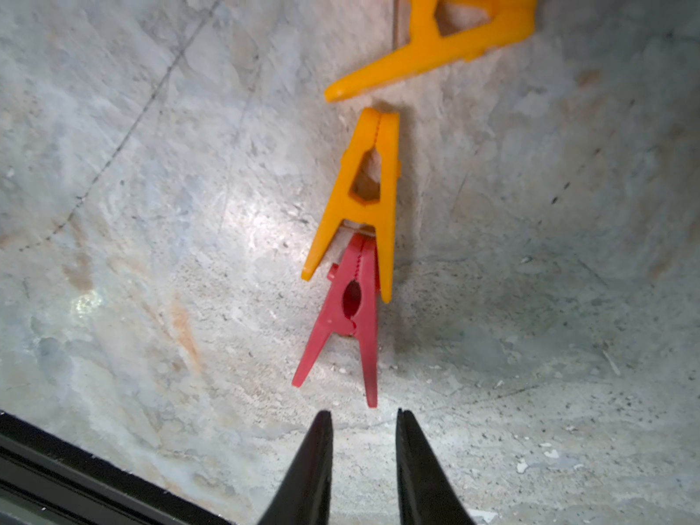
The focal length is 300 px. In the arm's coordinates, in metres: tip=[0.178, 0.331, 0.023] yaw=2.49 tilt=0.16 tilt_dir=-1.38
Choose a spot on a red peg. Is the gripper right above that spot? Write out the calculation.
Red peg: pixel (349, 309)
Spot straight below the gripper: (362, 384)
Gap right in the picture ≈ -0.004 m
Gap up in the picture ≈ 0.036 m
Picture right, in the arm's axes = (cos(yaw), sin(yaw)) = (cos(2.49), sin(2.49)) = (-0.795, 0.606)
Picture up, in the arm's axes = (-sin(yaw), cos(yaw)) = (-0.606, -0.795)
Move = gap right × picture right + gap up × picture up = -0.004 × (-0.795, 0.606) + 0.036 × (-0.606, -0.795) = (-0.019, -0.031) m
Target = tip + move = (0.178, 0.331) + (-0.019, -0.031) = (0.159, 0.300) m
Length of the move = √((-0.019)² + (-0.031)²) = 0.036 m
Lined up (within 0.02 m)? 0.036 ≥ 0.02, so no
